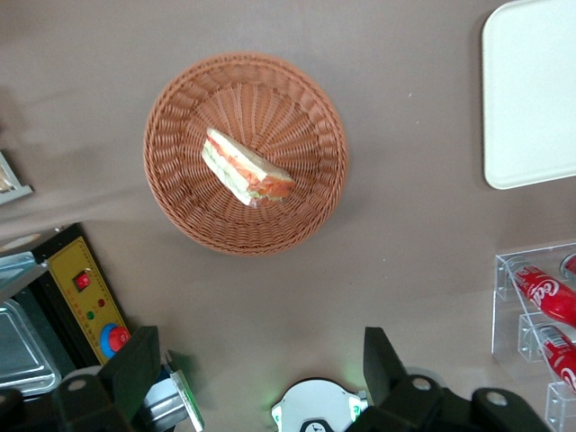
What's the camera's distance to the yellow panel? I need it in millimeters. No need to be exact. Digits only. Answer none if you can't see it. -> 564
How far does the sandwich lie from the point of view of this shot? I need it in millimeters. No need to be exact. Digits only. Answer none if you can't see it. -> 454
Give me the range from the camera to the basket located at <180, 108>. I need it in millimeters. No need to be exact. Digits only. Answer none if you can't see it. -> 502
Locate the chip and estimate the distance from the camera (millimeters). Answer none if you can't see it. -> none
